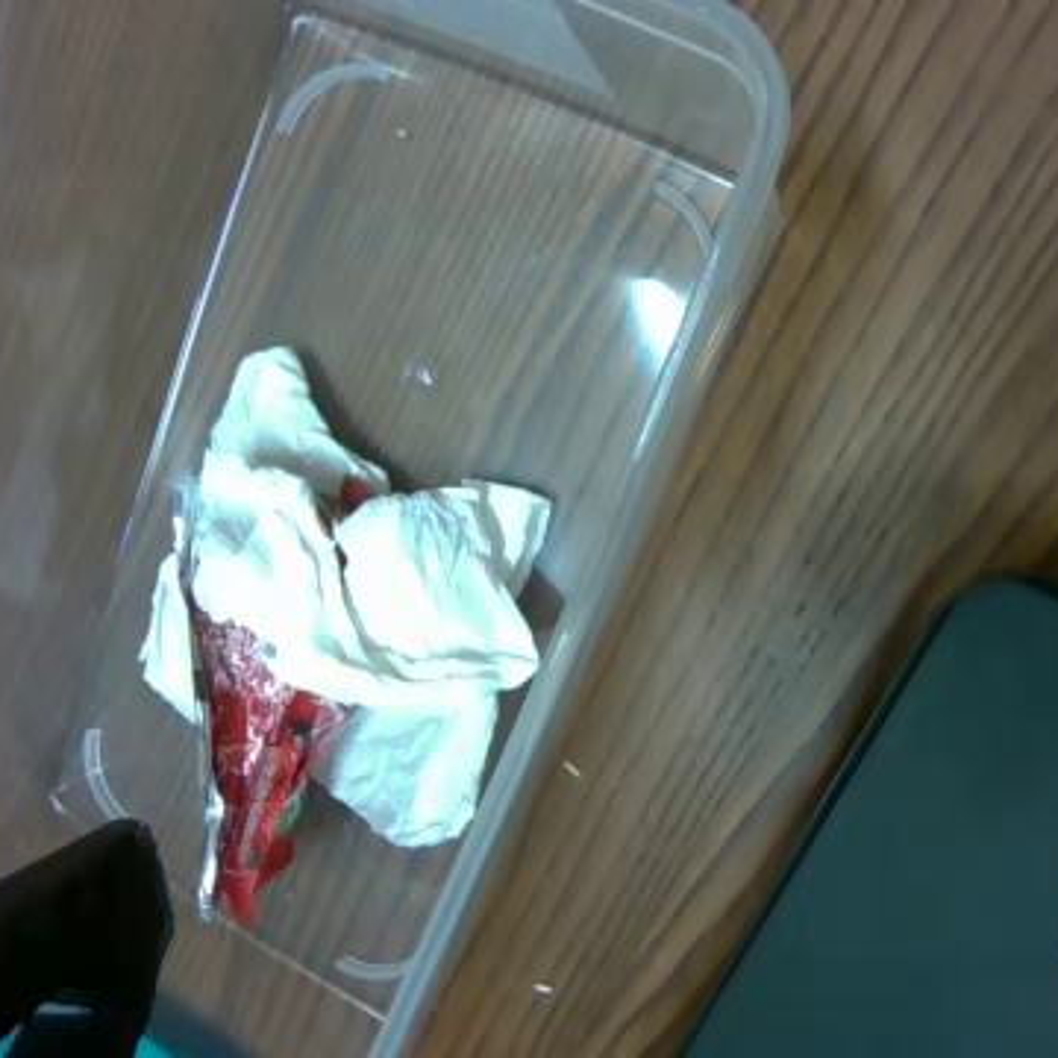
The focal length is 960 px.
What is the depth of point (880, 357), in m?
0.25
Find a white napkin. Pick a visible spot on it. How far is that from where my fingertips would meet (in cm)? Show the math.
Where the fingertips would meet: at (615, 875), depth ≈ 9.5 cm
White napkin: at (395, 633), depth ≈ 26.0 cm
Ahead = object depth − fingertip depth = 26.0 − 9.5 = 16.5 cm
Right of the fingertips ≈ -6.0 cm
Down from the fingertips ≈ -0.5 cm
Total distance = √(ahead² + right² + down²) = √(16.5² + (-6.0)² + (-0.5)²) = 17.6 cm
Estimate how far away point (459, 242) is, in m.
0.28
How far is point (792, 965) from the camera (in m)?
0.28
